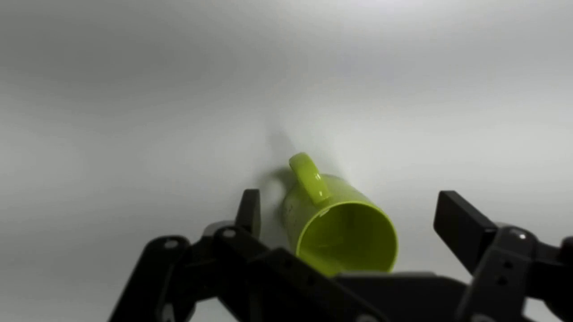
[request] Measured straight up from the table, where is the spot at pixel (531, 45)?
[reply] 0.0 inches
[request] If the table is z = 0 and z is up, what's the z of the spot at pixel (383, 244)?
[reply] 3.0 inches
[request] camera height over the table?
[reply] 13.1 inches
